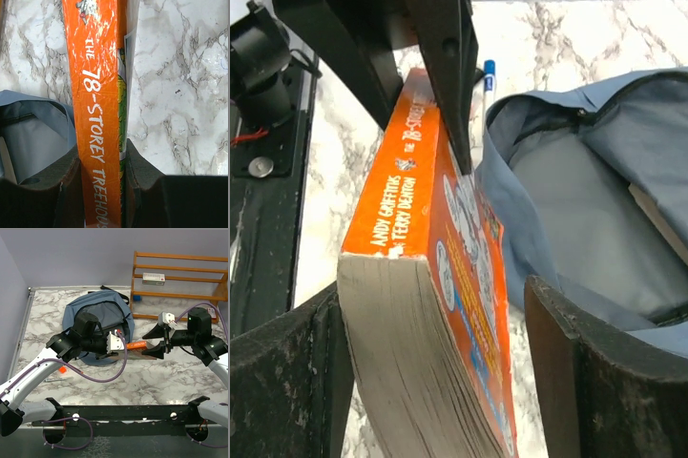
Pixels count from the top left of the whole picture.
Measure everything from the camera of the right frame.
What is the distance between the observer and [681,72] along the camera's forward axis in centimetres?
46.0

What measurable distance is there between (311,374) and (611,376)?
6.5 cm

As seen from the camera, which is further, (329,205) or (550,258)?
(329,205)

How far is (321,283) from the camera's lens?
17.43 inches

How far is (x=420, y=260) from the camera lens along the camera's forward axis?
104 mm

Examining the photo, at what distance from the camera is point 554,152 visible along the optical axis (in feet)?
1.69

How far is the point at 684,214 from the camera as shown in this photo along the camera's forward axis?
39.4 centimetres

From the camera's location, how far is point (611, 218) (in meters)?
0.47

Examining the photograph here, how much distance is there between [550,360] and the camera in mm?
103

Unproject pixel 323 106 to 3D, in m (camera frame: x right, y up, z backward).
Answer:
(-0.184, 0.167, -0.563)

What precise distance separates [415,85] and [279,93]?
0.35m

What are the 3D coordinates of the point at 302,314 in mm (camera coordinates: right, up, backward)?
(-39, -21, -103)

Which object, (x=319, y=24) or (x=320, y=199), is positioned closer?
(x=319, y=24)

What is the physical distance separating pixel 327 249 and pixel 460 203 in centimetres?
31.9

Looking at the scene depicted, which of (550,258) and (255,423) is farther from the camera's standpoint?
(550,258)

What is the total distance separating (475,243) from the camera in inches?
7.35

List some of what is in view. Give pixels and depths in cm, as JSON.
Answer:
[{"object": "blue-capped pen", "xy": [488, 76], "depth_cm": 58.7}, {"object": "book", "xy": [433, 286], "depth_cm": 10.7}]

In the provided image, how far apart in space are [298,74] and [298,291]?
0.32 m
